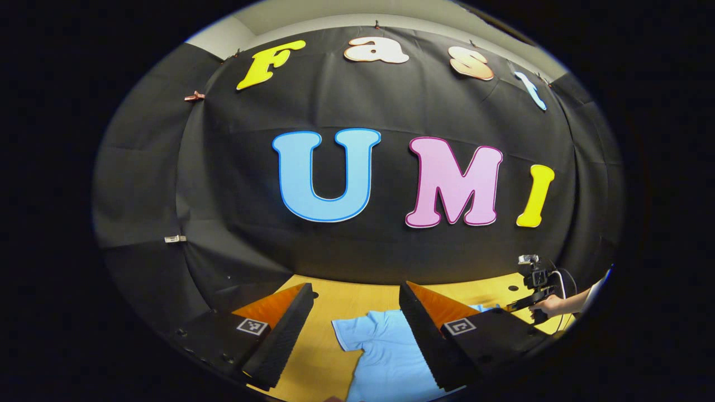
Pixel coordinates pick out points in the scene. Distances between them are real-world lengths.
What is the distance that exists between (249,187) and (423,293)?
62.4cm

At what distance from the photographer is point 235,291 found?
0.528 meters

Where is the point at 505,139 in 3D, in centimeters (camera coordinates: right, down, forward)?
(51.1, -26.3, 43.7)

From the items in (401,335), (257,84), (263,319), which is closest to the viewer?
(263,319)

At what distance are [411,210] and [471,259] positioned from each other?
0.358 m

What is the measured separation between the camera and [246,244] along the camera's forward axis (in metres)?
0.604

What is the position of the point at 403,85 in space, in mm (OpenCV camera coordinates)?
(134, -430, 441)

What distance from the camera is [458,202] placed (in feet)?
1.670

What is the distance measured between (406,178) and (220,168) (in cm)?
68.4

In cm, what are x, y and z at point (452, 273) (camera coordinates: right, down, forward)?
(36.2, 31.2, 60.4)

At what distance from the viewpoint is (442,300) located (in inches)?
3.96

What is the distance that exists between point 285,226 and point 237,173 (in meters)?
0.286

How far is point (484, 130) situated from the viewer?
444 mm

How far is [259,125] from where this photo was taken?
478 mm

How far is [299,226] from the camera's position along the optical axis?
1.865 feet

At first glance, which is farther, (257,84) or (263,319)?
(257,84)

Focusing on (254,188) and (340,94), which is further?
(254,188)

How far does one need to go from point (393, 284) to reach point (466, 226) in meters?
0.378

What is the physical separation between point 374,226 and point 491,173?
44.3cm

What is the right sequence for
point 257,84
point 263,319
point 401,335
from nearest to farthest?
point 263,319 < point 401,335 < point 257,84

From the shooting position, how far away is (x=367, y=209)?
0.537 meters

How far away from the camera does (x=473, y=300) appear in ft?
1.600

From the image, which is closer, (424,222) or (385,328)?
(385,328)
